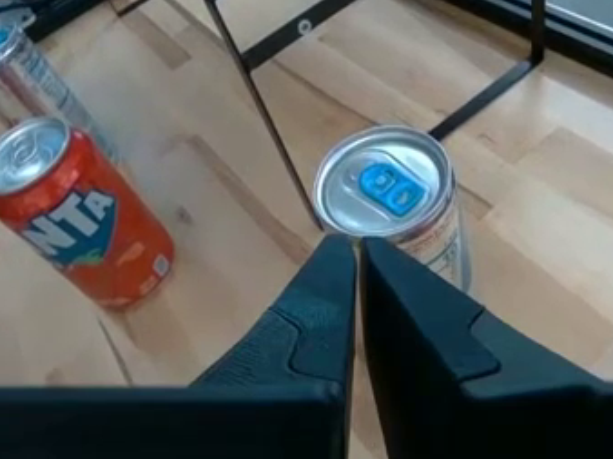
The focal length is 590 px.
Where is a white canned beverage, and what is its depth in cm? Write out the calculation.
Location: (383, 182)
Edge pixels: (326, 157), (461, 220)
Apparent size = √((461 - 326)² + (220 - 157)²) = 149 px
Real size ≈ 5.5 cm
Distance from the camera = focal length × real size / apparent size = 590 × 5.5 / 149 = 21.8 cm
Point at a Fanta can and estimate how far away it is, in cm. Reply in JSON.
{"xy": [57, 191], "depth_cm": 30.5}
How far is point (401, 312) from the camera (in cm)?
7.5
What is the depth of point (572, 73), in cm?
40.1
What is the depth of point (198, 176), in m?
0.446
